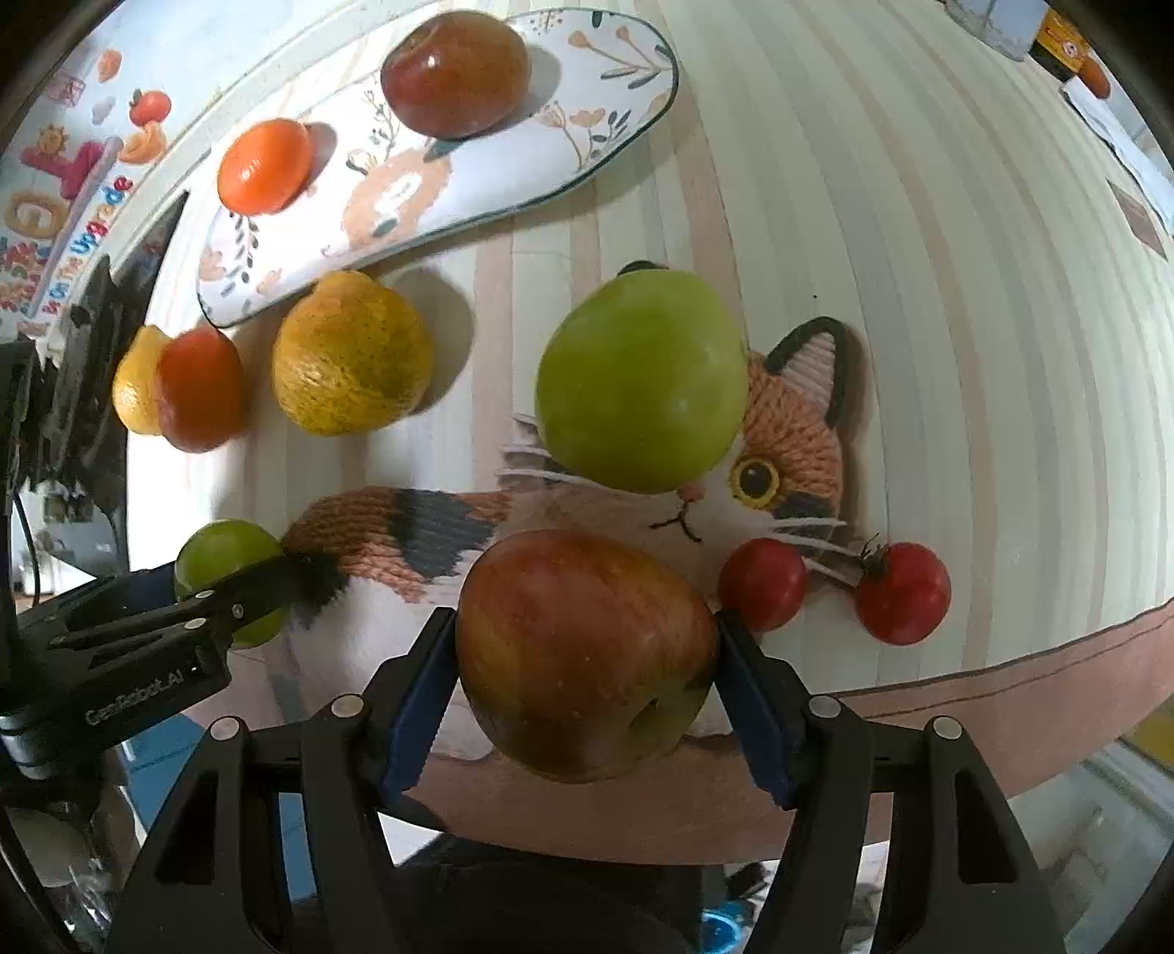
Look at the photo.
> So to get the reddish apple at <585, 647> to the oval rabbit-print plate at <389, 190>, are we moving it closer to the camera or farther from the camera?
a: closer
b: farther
b: farther
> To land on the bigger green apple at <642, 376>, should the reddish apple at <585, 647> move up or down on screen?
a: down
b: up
b: up
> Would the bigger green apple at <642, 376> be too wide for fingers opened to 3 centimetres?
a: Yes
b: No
a: Yes
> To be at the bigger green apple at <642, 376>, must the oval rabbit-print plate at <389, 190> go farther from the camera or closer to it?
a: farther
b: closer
b: closer
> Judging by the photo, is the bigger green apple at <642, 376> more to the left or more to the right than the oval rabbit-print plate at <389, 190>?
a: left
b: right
b: right
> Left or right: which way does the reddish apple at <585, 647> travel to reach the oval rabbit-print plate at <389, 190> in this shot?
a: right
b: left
b: left
